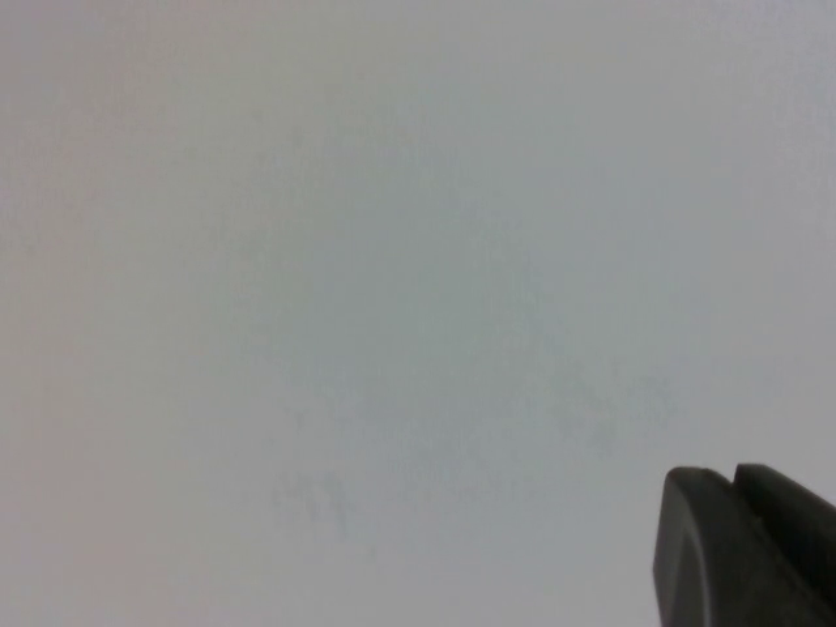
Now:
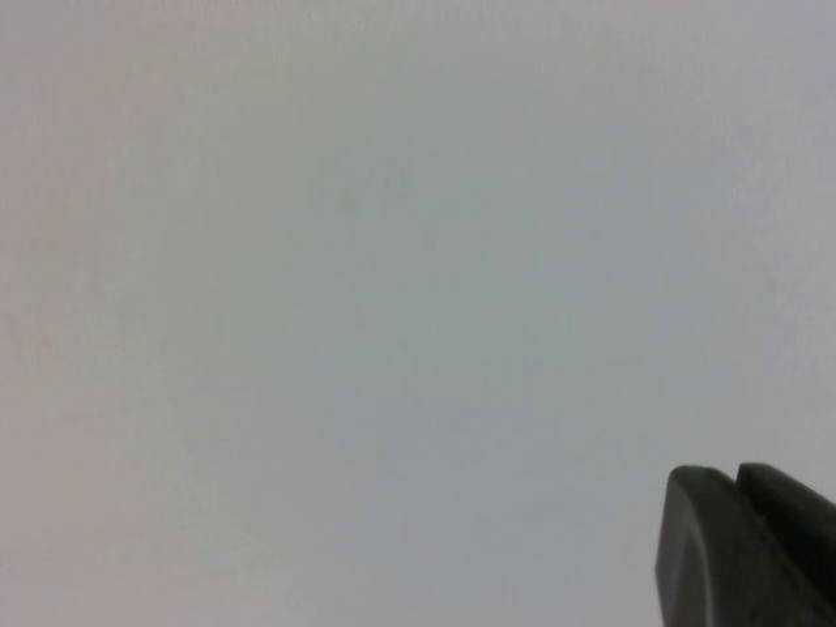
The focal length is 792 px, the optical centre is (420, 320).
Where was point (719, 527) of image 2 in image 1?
on the gripper
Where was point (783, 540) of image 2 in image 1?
on the gripper
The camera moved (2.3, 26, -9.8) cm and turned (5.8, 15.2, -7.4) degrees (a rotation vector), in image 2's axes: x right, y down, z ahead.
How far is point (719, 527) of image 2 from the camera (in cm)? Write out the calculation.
In image 1: it moves with the camera, so can't triangulate
Depth by eye ≈ 9.2 cm
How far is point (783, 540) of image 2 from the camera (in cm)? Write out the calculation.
In image 1: it moves with the camera, so can't triangulate
Depth by eye ≈ 9.1 cm
